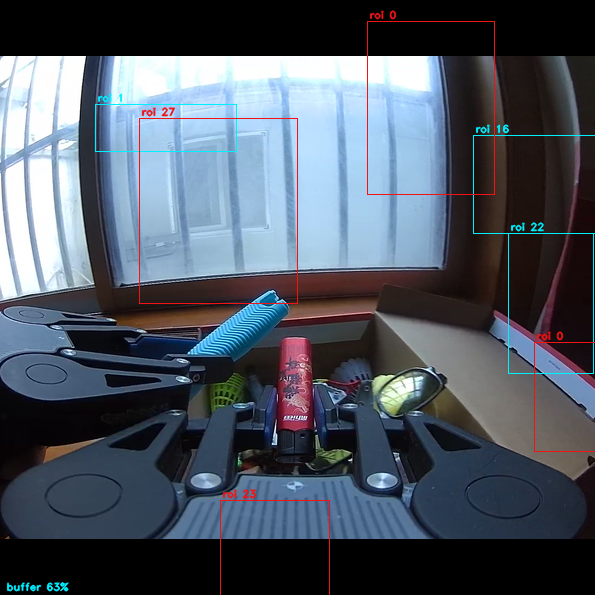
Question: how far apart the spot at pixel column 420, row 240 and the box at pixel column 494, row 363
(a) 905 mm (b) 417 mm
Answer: (b)

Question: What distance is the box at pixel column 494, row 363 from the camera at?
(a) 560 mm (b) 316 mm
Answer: (b)

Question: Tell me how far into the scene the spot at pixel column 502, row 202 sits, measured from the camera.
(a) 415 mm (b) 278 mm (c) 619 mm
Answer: (a)

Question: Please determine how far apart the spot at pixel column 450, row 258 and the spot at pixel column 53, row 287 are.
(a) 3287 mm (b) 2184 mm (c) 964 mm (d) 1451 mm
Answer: (c)

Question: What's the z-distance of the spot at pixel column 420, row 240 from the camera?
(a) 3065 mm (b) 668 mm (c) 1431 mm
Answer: (b)

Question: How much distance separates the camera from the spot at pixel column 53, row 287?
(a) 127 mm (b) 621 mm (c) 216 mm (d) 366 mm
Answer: (b)

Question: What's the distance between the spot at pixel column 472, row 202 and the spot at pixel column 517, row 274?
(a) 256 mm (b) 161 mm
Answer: (b)

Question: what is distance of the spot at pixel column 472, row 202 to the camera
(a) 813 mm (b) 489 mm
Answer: (b)

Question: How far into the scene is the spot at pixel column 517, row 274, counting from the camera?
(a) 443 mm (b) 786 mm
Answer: (a)

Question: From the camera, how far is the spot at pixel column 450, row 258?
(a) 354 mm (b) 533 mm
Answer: (b)

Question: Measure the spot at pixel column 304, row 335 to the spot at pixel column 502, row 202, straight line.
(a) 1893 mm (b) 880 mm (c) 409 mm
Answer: (c)

